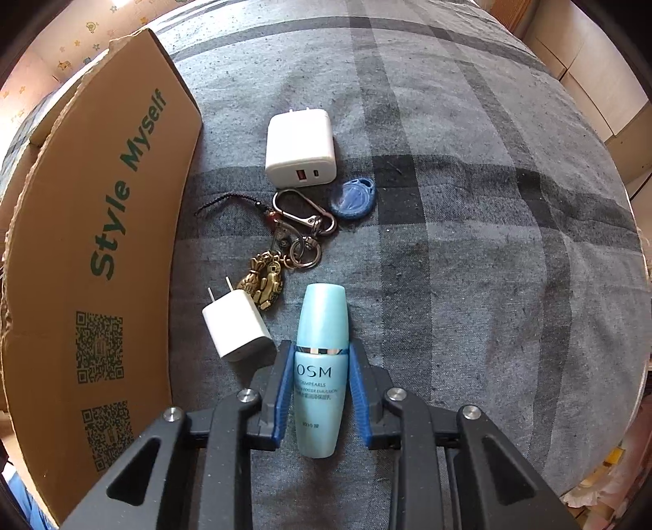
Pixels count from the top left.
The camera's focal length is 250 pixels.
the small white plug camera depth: 0.119 m
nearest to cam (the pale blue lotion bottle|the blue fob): The pale blue lotion bottle
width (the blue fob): 0.028 m
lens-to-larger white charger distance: 0.133 m
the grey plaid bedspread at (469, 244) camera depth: 0.129 m
